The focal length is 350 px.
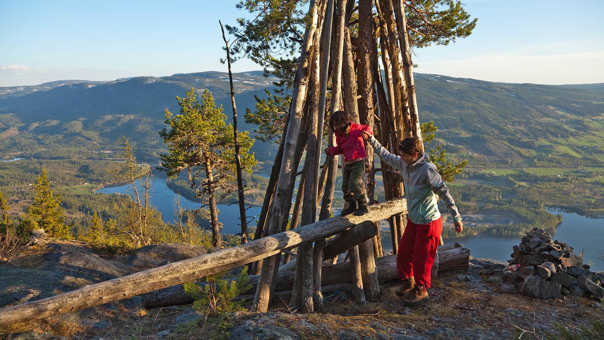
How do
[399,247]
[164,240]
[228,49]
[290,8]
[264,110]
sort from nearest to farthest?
1. [399,247]
2. [290,8]
3. [228,49]
4. [264,110]
5. [164,240]

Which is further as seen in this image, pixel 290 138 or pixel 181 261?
pixel 290 138

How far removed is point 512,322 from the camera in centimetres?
376

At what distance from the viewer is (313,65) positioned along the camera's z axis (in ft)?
18.2

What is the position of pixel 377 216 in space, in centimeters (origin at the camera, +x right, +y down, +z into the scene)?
(108, 66, 504)

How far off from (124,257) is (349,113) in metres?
6.82

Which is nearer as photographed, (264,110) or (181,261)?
(181,261)

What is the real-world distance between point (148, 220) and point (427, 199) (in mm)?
23632

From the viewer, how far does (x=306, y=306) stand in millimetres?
4469

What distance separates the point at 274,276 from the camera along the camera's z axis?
4695 mm

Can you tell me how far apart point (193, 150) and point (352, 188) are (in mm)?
13480

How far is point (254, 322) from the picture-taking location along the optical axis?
328cm

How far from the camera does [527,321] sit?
377cm

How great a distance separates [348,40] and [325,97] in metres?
1.39

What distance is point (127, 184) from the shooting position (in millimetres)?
22422

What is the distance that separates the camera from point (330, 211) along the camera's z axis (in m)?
5.10

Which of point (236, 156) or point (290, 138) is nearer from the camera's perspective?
point (290, 138)

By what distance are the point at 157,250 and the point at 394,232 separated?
6.35 metres

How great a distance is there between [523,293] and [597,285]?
98 cm

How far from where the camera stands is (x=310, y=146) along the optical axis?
16.8 feet

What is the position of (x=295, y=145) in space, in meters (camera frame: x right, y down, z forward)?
(-0.09, -0.37, 5.28)

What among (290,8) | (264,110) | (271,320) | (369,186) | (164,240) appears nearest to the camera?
(271,320)

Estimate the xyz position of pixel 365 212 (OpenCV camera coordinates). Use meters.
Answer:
(0.89, 0.59, 4.91)
